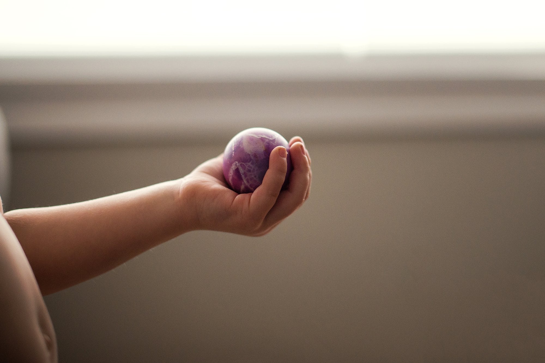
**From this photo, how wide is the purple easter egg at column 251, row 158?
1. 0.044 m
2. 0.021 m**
1

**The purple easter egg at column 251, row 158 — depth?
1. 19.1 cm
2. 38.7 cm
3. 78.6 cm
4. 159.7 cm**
2

